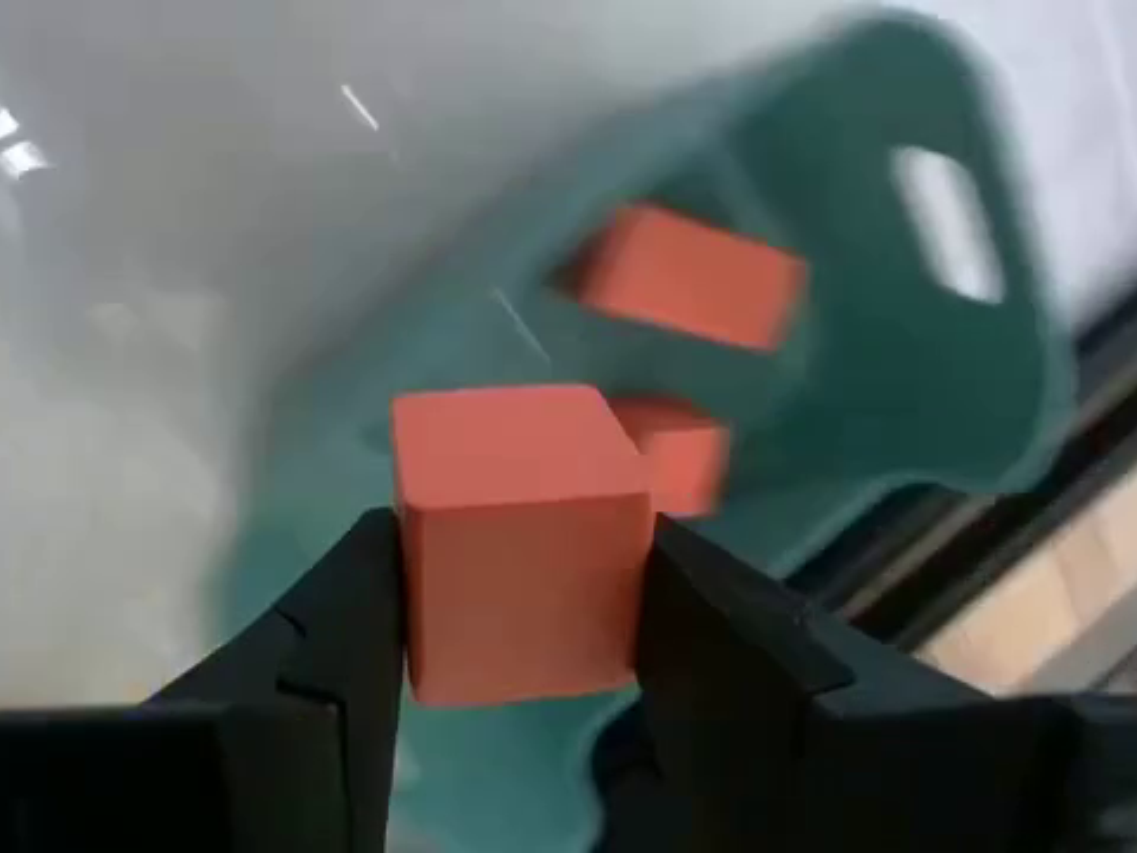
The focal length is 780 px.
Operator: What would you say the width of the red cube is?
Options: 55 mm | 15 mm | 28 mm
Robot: 28 mm
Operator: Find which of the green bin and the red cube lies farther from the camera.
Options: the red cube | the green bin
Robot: the green bin
